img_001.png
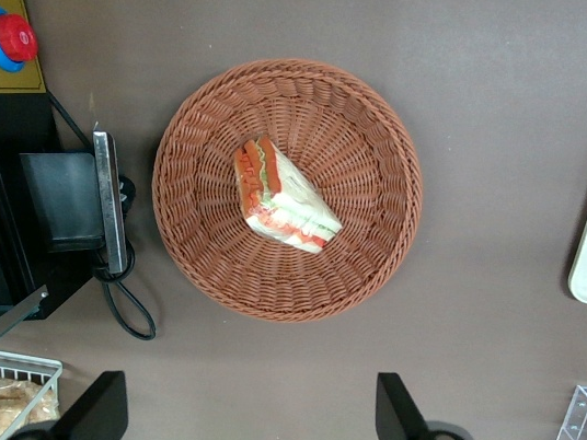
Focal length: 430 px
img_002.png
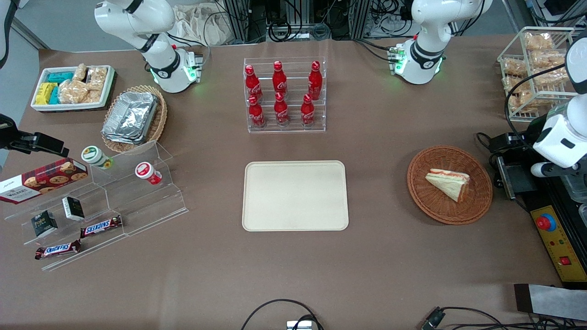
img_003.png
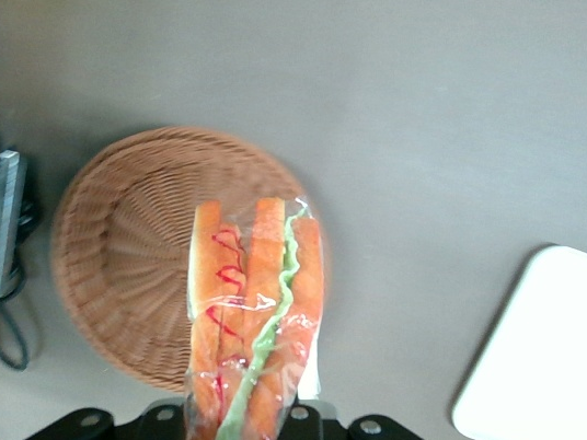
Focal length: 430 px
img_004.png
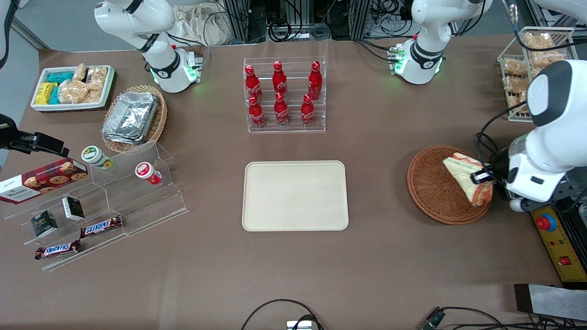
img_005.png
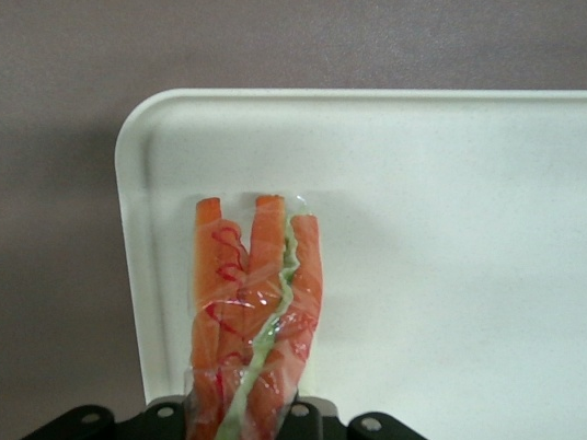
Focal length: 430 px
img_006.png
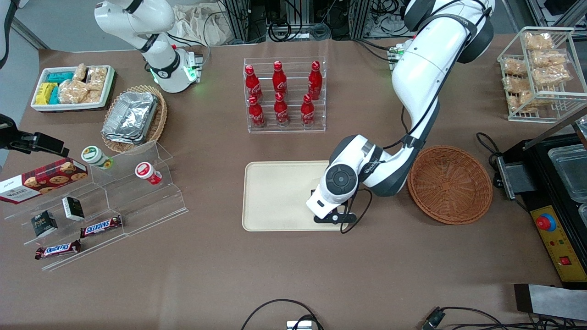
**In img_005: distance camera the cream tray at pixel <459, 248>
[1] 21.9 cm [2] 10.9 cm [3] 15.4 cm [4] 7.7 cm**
1

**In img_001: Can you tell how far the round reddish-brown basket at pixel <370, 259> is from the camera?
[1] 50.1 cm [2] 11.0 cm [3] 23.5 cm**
1

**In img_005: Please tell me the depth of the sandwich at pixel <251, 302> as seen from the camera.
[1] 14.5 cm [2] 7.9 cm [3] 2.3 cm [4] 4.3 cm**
1

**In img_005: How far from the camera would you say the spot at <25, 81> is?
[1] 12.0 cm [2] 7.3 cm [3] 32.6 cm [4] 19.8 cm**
4

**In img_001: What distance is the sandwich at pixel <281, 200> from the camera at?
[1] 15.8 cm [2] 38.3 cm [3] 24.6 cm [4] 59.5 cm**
2

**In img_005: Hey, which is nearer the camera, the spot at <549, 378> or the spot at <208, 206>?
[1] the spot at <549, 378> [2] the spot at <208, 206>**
2

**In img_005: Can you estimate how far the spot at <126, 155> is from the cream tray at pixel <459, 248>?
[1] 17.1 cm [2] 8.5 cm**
1

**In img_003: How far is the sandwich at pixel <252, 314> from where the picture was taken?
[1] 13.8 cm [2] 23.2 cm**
1

